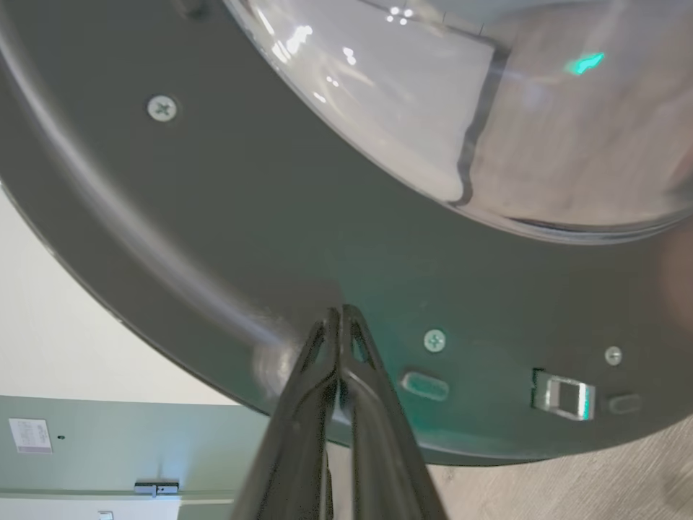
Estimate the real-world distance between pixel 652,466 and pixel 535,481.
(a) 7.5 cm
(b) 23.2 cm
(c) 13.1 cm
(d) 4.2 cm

(b)

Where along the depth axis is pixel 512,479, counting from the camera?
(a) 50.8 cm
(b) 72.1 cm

(b)

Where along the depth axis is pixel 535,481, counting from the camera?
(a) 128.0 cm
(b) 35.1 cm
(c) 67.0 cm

(c)

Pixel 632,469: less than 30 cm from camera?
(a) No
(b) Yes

(a)

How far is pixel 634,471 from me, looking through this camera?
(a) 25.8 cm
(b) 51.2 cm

(b)

